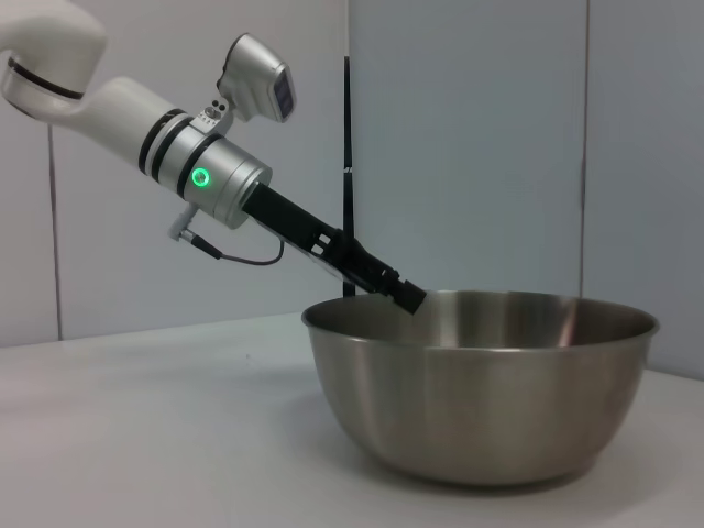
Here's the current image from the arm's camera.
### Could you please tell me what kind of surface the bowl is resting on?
A plain white, flat surface

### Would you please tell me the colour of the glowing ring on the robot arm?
Green

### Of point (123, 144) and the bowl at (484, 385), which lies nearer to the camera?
bowl at (484, 385)

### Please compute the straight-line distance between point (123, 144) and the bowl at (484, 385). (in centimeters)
31.4

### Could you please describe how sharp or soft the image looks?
The image is a little soft, but the main objects are still clear.

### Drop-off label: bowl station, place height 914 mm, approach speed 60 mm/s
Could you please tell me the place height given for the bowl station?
914 mm

